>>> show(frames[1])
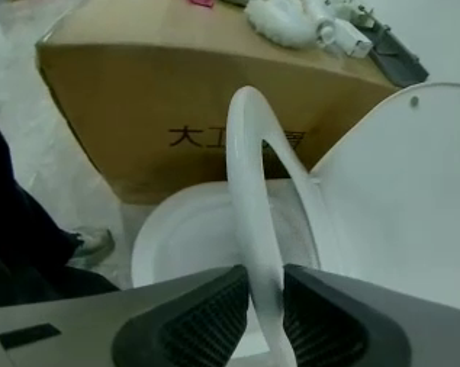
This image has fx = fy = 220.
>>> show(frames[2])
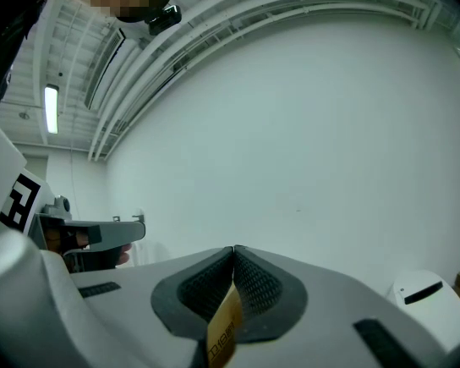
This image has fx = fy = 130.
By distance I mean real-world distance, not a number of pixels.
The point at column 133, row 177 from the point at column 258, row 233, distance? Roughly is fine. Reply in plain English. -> As the crow flies, the point at column 133, row 177 to the point at column 258, row 233 is 1956 mm.
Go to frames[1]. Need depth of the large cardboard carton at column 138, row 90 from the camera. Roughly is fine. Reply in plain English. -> The picture puts the large cardboard carton at column 138, row 90 at a depth of 413 mm.
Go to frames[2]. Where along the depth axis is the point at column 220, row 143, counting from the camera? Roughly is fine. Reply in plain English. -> Measured from the camera, the point at column 220, row 143 is 938 mm away.
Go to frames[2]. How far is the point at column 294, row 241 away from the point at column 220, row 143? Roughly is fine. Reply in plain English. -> The distance from the point at column 294, row 241 to the point at column 220, row 143 is 830 mm.
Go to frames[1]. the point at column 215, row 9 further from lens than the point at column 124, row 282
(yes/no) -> No
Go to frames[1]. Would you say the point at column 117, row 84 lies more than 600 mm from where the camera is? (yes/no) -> No
